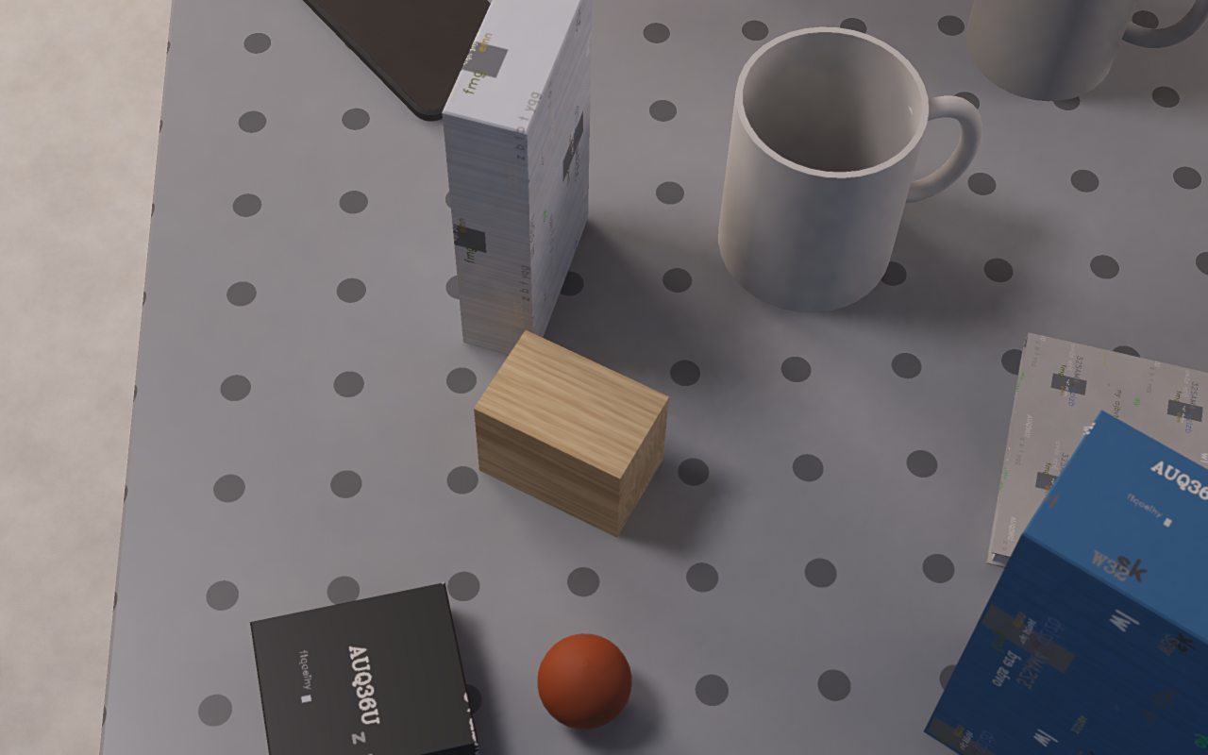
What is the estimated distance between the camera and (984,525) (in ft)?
2.697

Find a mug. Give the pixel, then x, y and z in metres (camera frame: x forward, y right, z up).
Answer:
(828,126), at (0.886, 0.110, 0.123)

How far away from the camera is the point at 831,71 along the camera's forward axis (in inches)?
33.53

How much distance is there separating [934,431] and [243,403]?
1.064ft

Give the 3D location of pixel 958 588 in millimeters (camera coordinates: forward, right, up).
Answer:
(806, 158, -94)

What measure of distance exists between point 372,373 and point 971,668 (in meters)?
0.319

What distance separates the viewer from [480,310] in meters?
0.836

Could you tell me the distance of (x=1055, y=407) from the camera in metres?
0.841

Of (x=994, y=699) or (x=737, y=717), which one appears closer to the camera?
(x=994, y=699)

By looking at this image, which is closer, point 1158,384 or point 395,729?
point 395,729

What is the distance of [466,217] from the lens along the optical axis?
77.5cm

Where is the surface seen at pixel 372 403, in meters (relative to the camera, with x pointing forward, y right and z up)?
(0.849, -0.109, -0.012)

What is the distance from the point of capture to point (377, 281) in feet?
2.900

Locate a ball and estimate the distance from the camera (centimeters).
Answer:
(584, 681), 73.9 centimeters

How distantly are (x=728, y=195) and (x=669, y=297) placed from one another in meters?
0.061

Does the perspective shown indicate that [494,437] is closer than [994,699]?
No

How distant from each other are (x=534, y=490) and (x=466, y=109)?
0.189 metres

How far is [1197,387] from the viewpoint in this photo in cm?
84.8

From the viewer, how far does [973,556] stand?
81.4 centimetres
